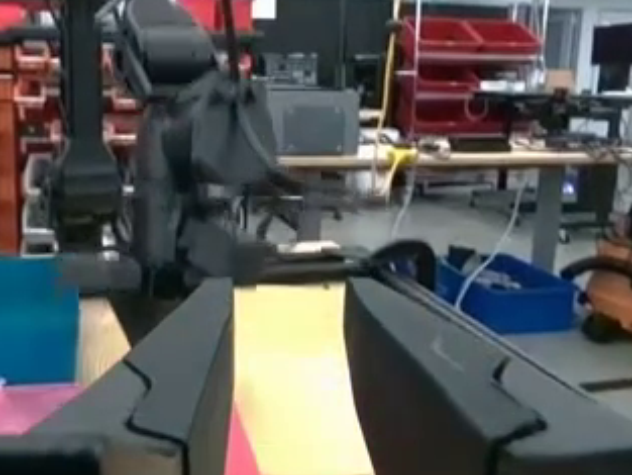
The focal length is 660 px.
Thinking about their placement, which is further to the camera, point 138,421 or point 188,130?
point 188,130

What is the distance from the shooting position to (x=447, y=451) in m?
0.073

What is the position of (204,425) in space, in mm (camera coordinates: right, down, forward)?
(-12, 19, 68)

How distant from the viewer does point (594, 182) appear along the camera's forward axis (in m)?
3.611

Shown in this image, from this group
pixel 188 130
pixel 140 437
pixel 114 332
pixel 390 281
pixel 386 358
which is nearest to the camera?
pixel 140 437

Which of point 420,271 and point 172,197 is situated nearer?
point 172,197

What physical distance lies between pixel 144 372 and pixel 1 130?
2.607m

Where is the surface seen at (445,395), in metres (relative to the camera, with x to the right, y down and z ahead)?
(0.013, 0.016, 0.072)

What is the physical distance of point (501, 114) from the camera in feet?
11.141

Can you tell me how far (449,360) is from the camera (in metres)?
0.078

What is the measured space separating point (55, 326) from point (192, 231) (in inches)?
5.45

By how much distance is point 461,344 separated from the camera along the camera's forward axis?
0.083 meters

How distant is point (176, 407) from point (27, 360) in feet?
1.584

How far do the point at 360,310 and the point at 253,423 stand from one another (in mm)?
433

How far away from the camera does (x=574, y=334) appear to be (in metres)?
2.763

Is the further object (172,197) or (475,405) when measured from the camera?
(172,197)

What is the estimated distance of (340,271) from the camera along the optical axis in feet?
2.742

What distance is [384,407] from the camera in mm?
90

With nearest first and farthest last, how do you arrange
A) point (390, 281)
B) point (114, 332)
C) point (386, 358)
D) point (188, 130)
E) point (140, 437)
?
point (140, 437) < point (386, 358) < point (188, 130) < point (114, 332) < point (390, 281)

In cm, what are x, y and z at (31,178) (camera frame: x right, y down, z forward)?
(-31.5, -6.4, 68.5)

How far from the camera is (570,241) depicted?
3.639m

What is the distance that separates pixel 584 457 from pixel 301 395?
51.5cm

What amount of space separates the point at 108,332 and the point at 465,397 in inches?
24.07
